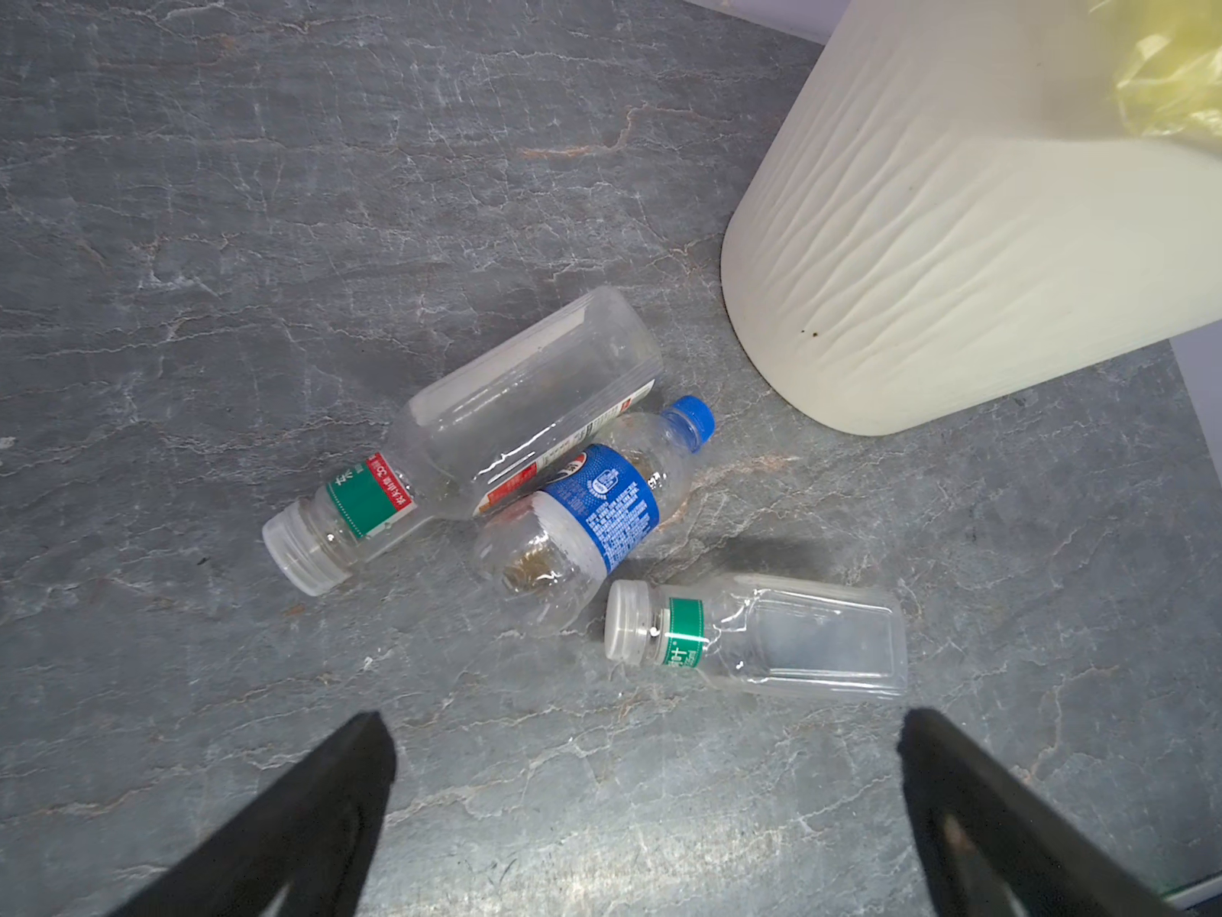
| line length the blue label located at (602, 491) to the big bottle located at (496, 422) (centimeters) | 6 |
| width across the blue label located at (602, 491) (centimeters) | 5 |
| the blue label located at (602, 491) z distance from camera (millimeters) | 263 |
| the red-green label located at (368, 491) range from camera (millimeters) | 239 |
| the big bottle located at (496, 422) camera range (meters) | 0.25 |
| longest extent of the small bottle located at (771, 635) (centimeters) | 16 |
